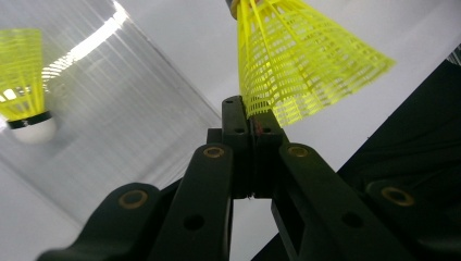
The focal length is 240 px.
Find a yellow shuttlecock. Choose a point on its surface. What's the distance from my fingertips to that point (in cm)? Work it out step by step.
Where the fingertips would meet: pixel (241, 120), depth ≈ 10.8 cm
Yellow shuttlecock: pixel (30, 122), depth ≈ 17.3 cm
Ahead = object depth − fingertip depth = 17.3 − 10.8 = 6.5 cm
Right of the fingertips ≈ -15.2 cm
Down from the fingertips ≈ -0.2 cm
Total distance = √(ahead² + right² + down²) = √(6.5² + (-15.2)² + (-0.2)²) = 16.5 cm
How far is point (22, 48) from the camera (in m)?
0.16
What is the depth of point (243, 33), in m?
0.10
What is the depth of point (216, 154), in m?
0.08
